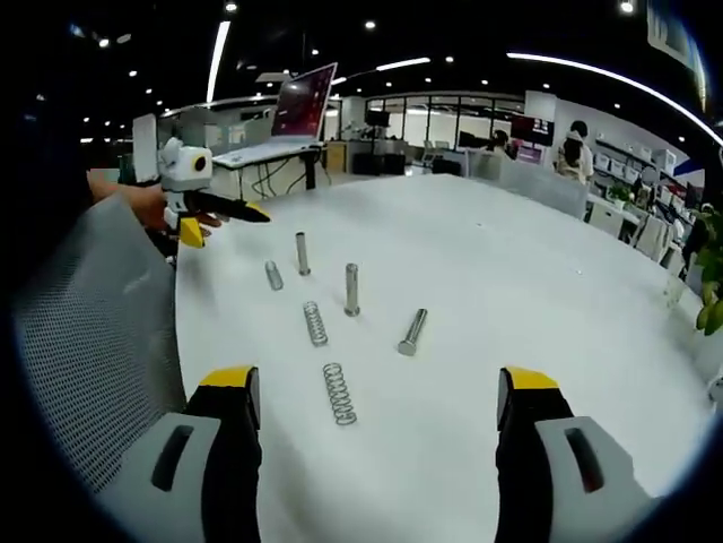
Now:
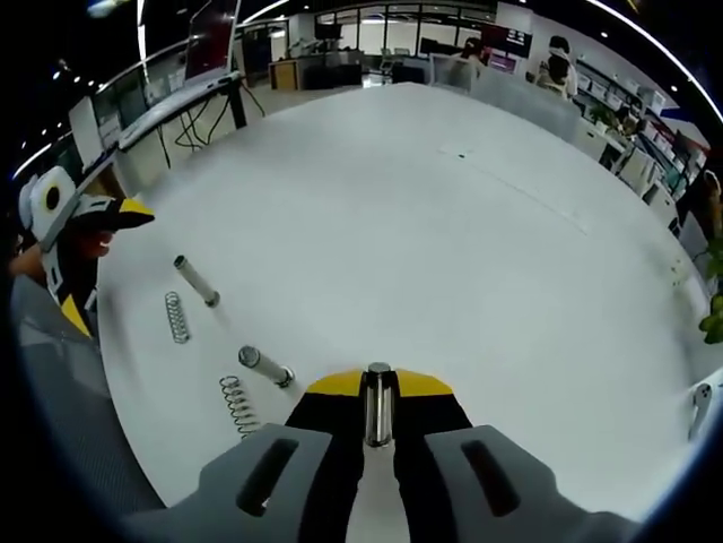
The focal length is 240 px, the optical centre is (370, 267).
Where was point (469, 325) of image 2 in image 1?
[474, 301]
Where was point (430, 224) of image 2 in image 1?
[452, 256]
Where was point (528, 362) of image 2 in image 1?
[517, 325]
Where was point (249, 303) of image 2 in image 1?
[333, 277]
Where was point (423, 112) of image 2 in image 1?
[454, 197]
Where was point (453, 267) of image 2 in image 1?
[465, 276]
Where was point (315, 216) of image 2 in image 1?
[379, 245]
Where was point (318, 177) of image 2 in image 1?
[379, 227]
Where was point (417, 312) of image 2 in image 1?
[441, 291]
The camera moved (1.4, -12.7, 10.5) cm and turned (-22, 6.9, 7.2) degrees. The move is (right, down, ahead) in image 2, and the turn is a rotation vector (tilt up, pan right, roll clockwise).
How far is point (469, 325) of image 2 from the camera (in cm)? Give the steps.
Same point in image 1: (474, 301)
Lens distortion: too large to triangulate
Estimated depth: about 17.7 cm
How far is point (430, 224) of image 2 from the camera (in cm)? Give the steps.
Same point in image 1: (452, 256)
Lens distortion: small
Corrected for the turn = (452, 256) rotated by (22, -6.9, -7.2) degrees = (419, 150)
Parallax in y = 150 - 224 = -74 px
Pixels from centre = 150 - 267 = -117 px
Depth = (focal length * move down - pixels from centre * move ahead) / parallax = (240 * (-12.7) - (-117) * 10.5) / (-74) = (-3048 - (-1228.5)) / (-74) = -1819.5 / (-74) = 24.6 cm
